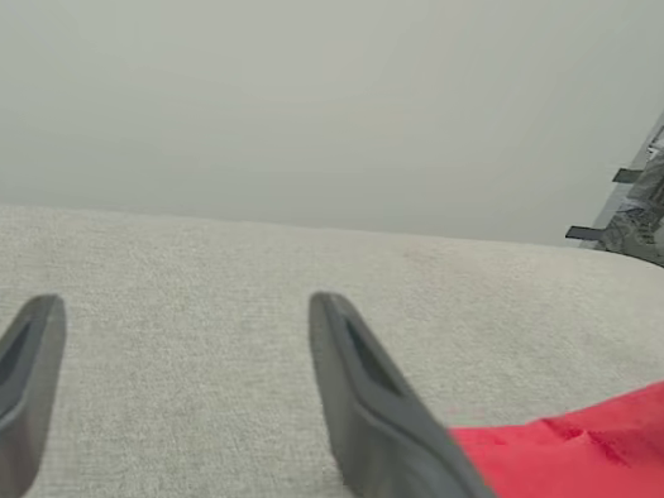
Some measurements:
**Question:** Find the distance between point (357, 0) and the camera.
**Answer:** 67.0 centimetres

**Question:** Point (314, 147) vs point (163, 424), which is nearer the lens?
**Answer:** Point (163, 424)

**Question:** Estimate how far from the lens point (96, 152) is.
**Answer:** 63.6 centimetres

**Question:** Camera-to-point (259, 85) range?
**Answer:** 67.5 centimetres

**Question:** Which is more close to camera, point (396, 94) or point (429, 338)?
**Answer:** Point (429, 338)

